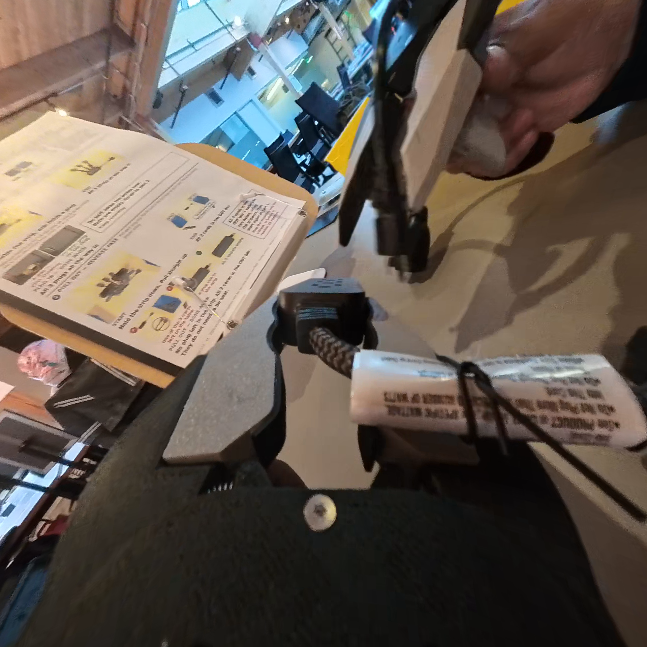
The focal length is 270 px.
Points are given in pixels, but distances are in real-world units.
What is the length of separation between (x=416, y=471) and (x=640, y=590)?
0.101 meters

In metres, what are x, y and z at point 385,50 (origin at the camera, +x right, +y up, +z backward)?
(0.038, 0.165, -0.164)

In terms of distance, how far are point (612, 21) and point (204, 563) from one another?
0.279m

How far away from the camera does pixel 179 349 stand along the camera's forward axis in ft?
0.889

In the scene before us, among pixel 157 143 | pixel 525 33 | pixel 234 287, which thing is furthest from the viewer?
pixel 157 143

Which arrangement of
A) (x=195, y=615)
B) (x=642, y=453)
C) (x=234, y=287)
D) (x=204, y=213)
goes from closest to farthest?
(x=195, y=615) < (x=642, y=453) < (x=234, y=287) < (x=204, y=213)

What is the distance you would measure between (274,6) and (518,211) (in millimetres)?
7423

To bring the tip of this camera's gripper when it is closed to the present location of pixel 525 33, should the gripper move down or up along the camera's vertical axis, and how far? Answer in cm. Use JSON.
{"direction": "up", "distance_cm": 13.4}

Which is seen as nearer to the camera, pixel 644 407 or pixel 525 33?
pixel 644 407

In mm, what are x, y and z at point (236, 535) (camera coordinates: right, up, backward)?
(-15, -37, -47)

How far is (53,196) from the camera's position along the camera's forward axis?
32.4cm

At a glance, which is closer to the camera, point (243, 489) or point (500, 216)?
point (243, 489)

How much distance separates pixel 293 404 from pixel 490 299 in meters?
0.205

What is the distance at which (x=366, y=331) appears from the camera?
112 millimetres

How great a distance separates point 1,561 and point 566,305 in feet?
7.715

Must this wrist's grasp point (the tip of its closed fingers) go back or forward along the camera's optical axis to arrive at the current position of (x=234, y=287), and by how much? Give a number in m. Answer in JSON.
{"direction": "forward", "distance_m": 0.159}

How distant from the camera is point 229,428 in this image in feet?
0.225

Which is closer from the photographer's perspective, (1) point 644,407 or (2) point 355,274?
(1) point 644,407

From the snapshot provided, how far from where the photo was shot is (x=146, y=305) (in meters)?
0.285

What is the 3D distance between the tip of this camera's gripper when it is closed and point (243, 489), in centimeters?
11.1

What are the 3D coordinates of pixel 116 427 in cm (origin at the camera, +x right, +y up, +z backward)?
(-116.6, -58.4, -152.6)

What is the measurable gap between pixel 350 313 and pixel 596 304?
0.140 m

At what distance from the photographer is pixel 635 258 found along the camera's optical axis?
0.146 metres

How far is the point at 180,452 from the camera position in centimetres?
6.3

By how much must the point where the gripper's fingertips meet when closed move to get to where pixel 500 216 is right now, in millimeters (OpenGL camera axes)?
(154, 78, -82)

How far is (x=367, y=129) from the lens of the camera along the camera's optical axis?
179 mm

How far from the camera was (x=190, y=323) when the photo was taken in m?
0.285
